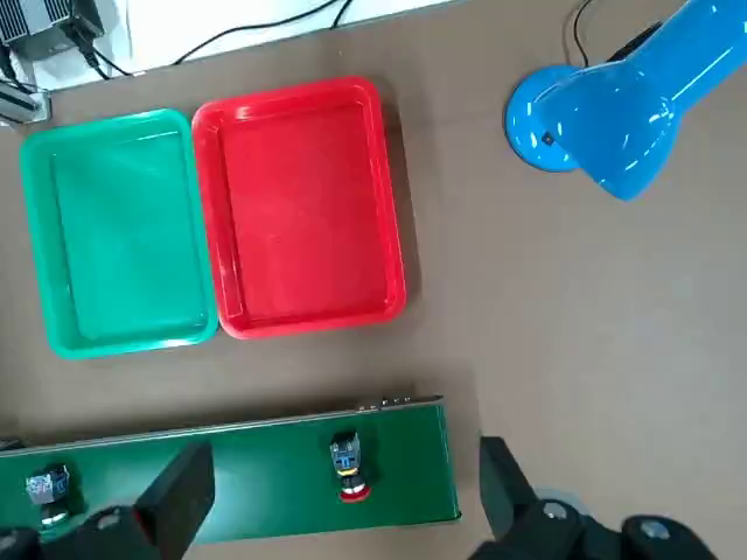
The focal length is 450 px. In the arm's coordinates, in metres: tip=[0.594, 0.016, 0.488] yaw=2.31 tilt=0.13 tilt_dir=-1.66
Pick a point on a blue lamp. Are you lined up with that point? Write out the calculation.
Blue lamp: at (605, 119)
Where the gripper would land: (401, 314)
Gap right in the image ≈ 0.155 m
Gap up in the image ≈ 0.163 m
Image right, in the arm's axes = (cos(yaw), sin(yaw)) = (cos(2.31), sin(2.31)) = (-0.674, 0.739)
Image up, in the arm's axes = (-sin(yaw), cos(yaw)) = (-0.739, -0.674)
Move = gap right * image right + gap up * image up = 0.155 * (-0.674, 0.739) + 0.163 * (-0.739, -0.674) = (-0.225, 0.005) m
New position = tip + move = (0.594, 0.016) + (-0.225, 0.005) = (0.369, 0.021) m
Distance to move = sqrt((-0.225)^2 + 0.005^2) = 0.225 m
Lined up (within 0.02 m)? 0.225 >= 0.02, so no
